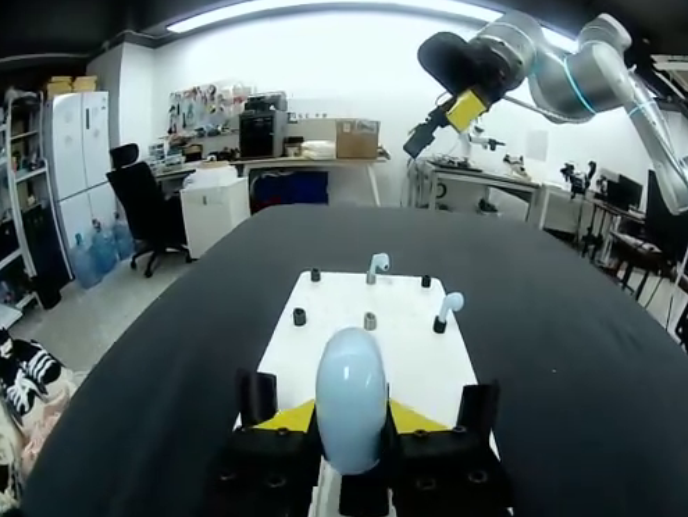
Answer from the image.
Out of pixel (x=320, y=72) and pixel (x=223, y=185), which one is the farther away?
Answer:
pixel (x=320, y=72)
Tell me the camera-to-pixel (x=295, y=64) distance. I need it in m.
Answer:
2.62 m
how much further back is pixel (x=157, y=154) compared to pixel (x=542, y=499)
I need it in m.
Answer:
2.79 m
